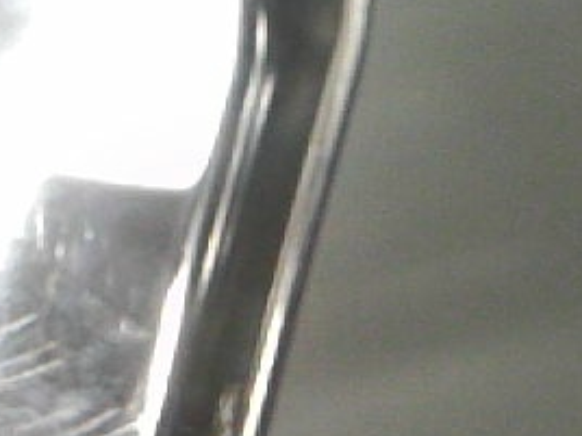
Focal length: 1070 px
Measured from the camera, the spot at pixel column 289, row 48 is 143 millimeters away.
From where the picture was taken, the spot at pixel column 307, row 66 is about 140 millimeters away.
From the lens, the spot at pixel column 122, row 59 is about 143 millimeters away.
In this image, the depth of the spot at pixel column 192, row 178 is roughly 141 millimeters.
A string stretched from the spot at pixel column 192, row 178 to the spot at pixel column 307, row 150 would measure 16 millimeters.
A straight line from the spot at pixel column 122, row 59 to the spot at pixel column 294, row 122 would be 25 millimeters long.
